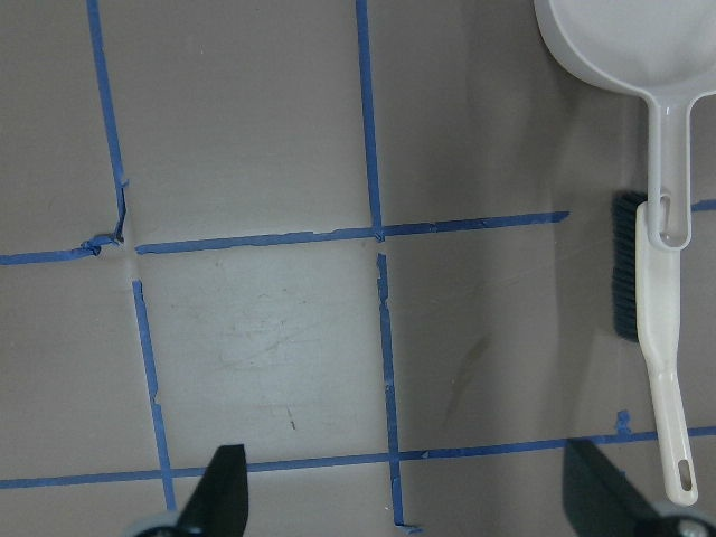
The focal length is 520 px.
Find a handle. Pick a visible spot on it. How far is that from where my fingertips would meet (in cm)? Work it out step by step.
Where the fingertips would meet: pixel (401, 456), depth ≈ 16.0 cm
Handle: pixel (669, 137), depth ≈ 42.1 cm
Ahead = object depth − fingertip depth = 42.1 − 16.0 = 26.1 cm
Right of the fingertips ≈ 23.8 cm
Down from the fingertips ≈ -16.6 cm
Total distance = √(ahead² + right² + down²) = √(26.1² + 23.8² + (-16.6)²) = 39.0 cm
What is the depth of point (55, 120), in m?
0.48
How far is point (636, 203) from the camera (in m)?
0.50
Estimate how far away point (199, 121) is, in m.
0.48
